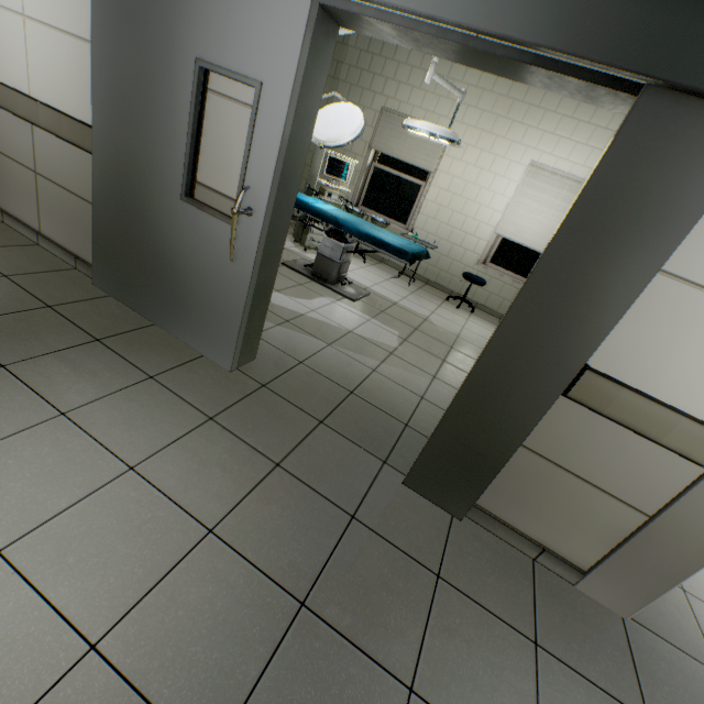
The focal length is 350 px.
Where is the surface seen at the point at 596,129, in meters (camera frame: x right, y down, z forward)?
(3.54, -3.23, 5.10)

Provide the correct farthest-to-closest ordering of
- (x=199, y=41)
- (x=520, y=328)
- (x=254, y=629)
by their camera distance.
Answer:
(x=199, y=41), (x=520, y=328), (x=254, y=629)

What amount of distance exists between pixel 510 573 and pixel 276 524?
4.26ft

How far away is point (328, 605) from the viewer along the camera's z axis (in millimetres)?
1470

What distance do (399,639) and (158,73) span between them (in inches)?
122

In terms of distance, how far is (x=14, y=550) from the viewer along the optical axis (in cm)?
127

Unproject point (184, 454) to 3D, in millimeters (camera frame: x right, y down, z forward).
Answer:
(-876, 537, 1838)

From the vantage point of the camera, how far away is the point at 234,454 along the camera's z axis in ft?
6.39

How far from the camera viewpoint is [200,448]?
1.91 m

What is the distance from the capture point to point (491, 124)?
560 cm

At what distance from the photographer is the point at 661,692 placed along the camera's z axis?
1.64 meters

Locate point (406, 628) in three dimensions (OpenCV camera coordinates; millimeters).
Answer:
(232, 1177, 1498)

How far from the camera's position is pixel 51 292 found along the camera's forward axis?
2.61 m

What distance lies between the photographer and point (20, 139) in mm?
2793

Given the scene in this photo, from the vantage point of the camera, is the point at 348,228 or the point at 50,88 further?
the point at 348,228

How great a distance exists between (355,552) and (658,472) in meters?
1.47

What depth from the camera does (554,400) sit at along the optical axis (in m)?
1.66

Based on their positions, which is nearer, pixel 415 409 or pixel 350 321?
pixel 415 409

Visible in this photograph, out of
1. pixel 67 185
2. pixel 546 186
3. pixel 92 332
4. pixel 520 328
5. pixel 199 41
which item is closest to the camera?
pixel 520 328

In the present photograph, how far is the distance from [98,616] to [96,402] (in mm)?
1100

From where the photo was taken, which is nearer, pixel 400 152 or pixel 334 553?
pixel 334 553

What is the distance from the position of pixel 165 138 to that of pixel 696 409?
308cm

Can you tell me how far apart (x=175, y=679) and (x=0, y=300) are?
101 inches
